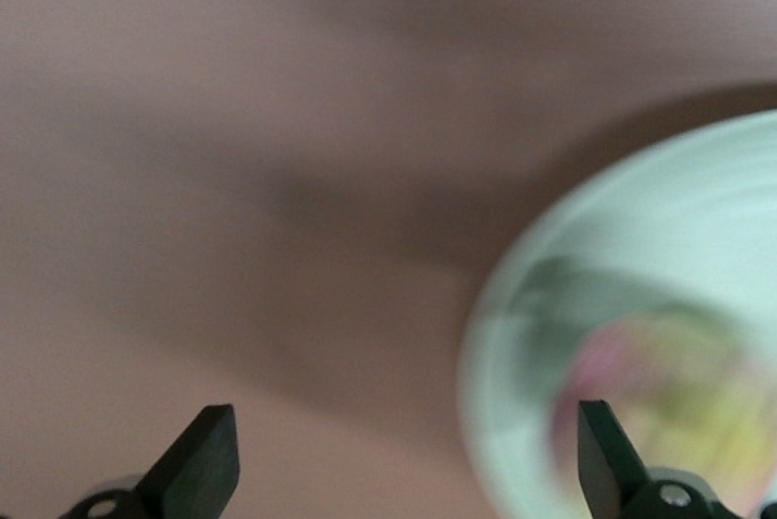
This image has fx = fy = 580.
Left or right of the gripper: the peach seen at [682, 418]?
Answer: Right, I think.
